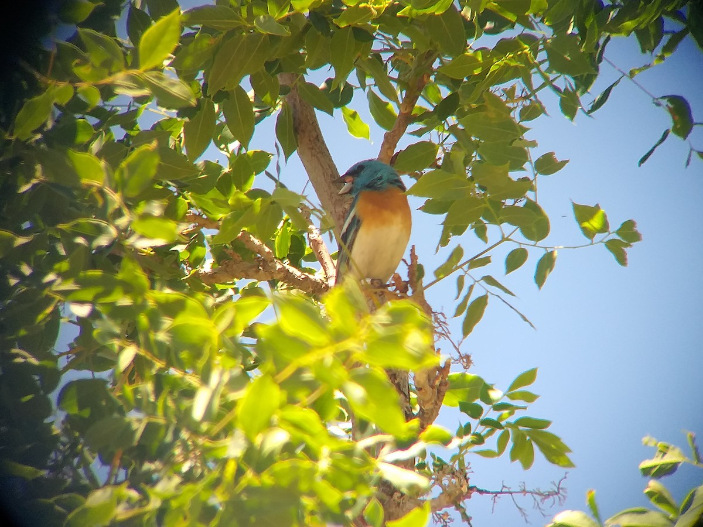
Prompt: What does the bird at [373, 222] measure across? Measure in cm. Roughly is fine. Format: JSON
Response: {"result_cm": 5}

